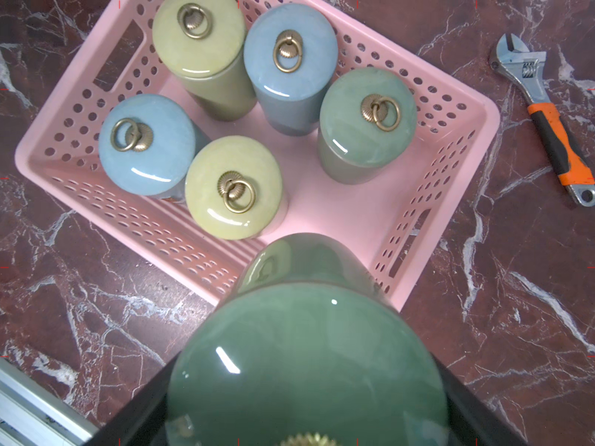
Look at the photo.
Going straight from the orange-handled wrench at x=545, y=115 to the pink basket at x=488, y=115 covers 140 mm.
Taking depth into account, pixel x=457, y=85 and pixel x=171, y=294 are 345 mm apart.
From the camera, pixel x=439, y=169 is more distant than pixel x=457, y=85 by 35 mm.
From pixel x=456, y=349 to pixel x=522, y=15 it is 377 mm.
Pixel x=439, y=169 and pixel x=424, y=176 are 26 mm apart.
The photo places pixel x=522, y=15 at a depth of 294 mm.
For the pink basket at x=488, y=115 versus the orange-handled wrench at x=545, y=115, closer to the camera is the pink basket.
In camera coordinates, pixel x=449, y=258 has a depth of 283 mm.
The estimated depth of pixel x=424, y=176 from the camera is 269 mm.
